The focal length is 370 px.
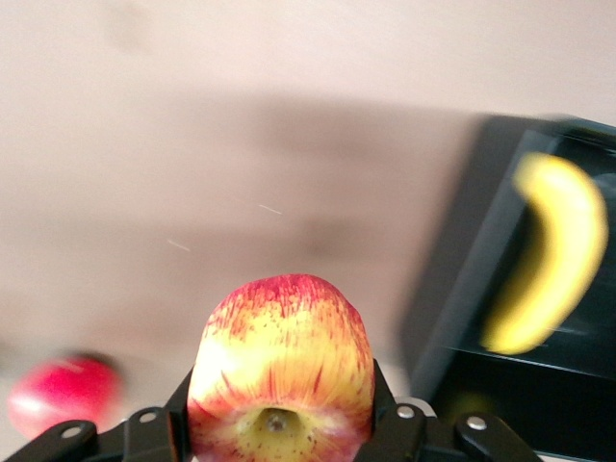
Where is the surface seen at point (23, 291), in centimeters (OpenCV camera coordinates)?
(-27.1, 5.3, 34.8)

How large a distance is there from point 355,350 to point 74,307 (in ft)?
1.10

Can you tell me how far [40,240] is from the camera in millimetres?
326

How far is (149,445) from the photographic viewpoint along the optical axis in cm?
9.4

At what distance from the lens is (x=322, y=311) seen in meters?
0.13

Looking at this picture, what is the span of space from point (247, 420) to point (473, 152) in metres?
0.26

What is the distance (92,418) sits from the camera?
13.32 inches

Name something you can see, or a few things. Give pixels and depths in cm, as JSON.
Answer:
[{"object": "apple", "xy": [280, 371], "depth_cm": 11.3}]

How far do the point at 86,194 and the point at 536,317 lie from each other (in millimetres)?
394

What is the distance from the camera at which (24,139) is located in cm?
28.9

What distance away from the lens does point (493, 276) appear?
342 millimetres

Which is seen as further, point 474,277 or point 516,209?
point 516,209

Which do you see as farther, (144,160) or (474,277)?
(144,160)

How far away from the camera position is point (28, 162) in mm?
296

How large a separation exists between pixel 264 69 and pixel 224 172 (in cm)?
8.4

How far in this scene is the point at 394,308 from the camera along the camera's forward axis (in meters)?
0.36

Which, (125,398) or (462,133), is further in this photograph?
(125,398)

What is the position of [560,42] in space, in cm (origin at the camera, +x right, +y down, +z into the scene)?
(17.6, -13.5, 26.0)
